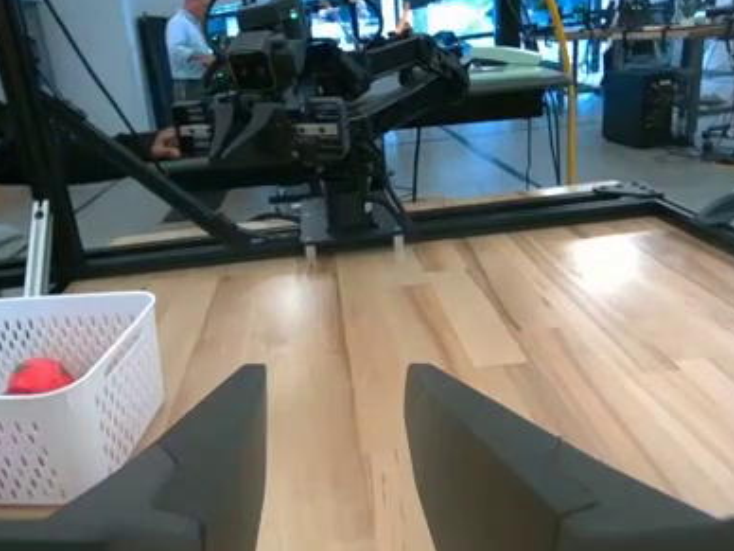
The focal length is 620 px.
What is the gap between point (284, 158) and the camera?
58.2 centimetres

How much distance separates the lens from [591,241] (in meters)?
0.721

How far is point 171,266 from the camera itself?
0.760 m

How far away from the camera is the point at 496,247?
727 mm

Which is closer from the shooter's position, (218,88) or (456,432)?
(456,432)

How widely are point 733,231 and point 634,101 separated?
4644 millimetres

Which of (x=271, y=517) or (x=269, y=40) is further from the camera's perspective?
(x=269, y=40)

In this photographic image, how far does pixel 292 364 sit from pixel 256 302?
0.146 meters

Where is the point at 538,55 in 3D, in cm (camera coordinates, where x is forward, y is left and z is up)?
(110.0, -29.0, 37.8)

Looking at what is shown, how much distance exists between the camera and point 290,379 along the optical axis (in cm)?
48.4

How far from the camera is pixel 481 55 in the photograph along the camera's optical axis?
3.637 feet

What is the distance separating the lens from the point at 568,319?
1.795ft

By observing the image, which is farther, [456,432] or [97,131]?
[97,131]

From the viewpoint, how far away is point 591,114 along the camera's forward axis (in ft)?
18.781

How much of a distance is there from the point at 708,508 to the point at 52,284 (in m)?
0.690

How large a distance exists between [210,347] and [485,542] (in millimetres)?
493

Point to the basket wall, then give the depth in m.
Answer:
(27, 444), 0.328 m

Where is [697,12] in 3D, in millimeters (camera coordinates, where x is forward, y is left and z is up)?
(4220, -2094, 1687)
